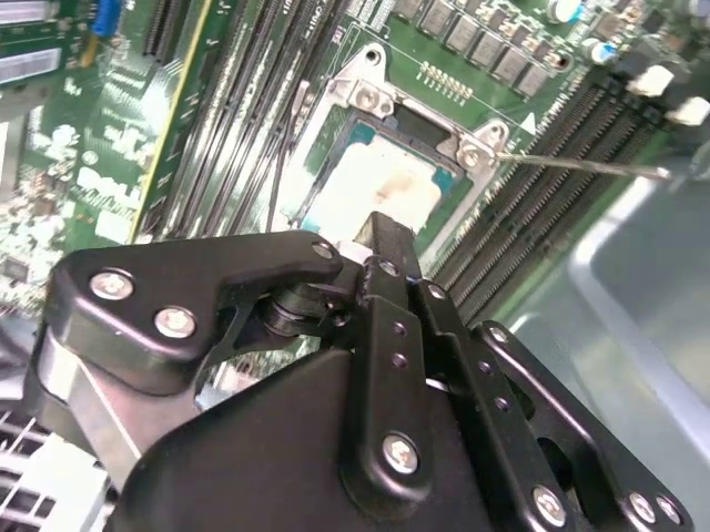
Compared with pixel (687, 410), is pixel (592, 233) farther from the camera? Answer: Yes
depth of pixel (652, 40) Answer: ~0.156 m
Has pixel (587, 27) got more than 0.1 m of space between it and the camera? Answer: Yes
